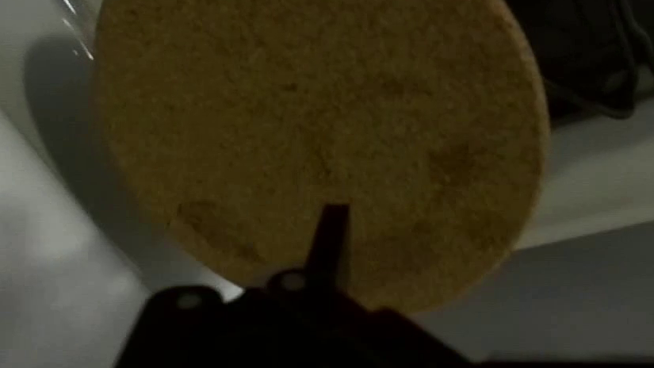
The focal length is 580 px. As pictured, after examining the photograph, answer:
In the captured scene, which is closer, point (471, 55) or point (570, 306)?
point (471, 55)

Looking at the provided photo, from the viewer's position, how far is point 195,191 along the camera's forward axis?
10.74 inches

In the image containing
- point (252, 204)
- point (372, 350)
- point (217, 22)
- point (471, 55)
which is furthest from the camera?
point (252, 204)

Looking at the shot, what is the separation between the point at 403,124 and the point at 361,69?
2.6 centimetres

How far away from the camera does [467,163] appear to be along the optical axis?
0.693 ft

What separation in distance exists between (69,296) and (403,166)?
18.0cm

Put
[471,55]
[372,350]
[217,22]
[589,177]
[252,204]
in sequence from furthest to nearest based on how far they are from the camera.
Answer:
1. [589,177]
2. [252,204]
3. [217,22]
4. [471,55]
5. [372,350]

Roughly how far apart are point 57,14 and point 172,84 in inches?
6.86

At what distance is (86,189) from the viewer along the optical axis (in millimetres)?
373

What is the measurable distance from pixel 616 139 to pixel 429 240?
0.140 metres

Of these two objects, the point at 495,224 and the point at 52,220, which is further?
the point at 52,220

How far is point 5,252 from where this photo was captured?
0.283 m

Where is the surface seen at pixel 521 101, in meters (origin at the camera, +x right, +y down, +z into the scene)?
(0.065, -0.028, 0.189)

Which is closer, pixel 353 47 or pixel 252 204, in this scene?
pixel 353 47

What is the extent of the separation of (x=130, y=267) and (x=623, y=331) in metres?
0.288

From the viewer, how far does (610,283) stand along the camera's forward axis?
0.341 metres

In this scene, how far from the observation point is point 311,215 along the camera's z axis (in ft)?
0.843

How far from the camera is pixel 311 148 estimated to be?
23.6 cm

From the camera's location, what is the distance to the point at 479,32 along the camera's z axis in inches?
7.18

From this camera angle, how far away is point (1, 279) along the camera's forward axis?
281 millimetres

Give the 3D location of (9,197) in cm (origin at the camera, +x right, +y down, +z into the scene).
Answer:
(-14.4, 0.6, 28.7)

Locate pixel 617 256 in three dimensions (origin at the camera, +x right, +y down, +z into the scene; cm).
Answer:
(17.6, 4.4, 33.7)

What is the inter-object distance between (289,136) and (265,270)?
0.270ft
